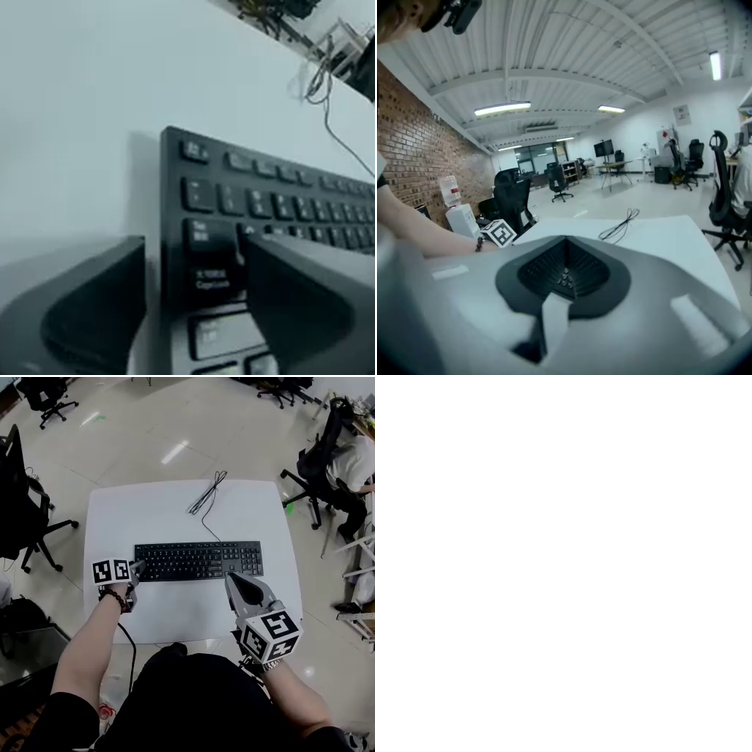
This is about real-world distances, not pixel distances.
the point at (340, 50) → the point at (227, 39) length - 3637 mm.
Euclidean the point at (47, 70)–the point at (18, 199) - 82 mm.
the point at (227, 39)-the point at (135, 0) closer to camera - The point at (135, 0).
